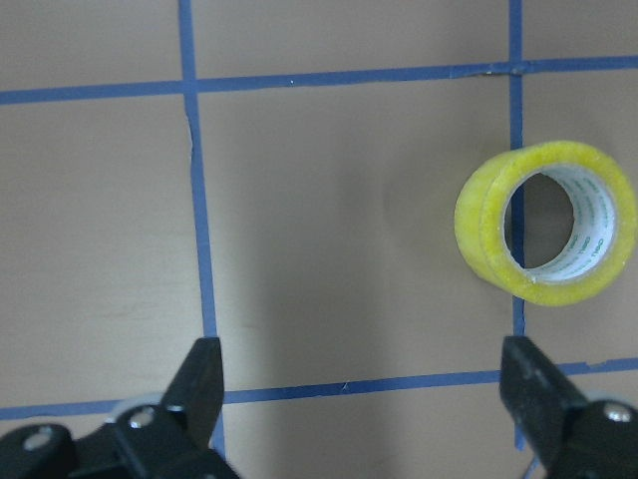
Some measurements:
Looking through the camera, the point at (360, 73) is about 13.8 inches away.
As far as I can tell, the point at (34, 444) is 3.7 inches from the camera.
The depth of the point at (100, 96) is 13.6 inches.
